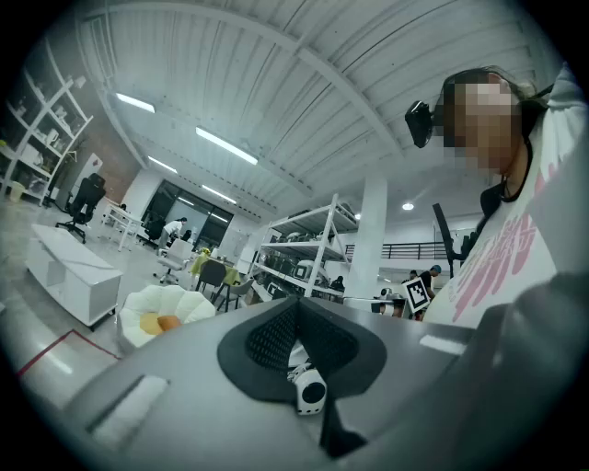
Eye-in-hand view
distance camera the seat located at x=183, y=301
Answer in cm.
102.8cm
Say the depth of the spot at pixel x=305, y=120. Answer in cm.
152.3cm
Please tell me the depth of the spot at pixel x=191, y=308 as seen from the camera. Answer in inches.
39.7in
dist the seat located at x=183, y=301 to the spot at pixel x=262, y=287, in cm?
139.4cm
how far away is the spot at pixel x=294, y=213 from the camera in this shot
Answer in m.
4.397m
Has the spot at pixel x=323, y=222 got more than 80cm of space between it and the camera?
yes
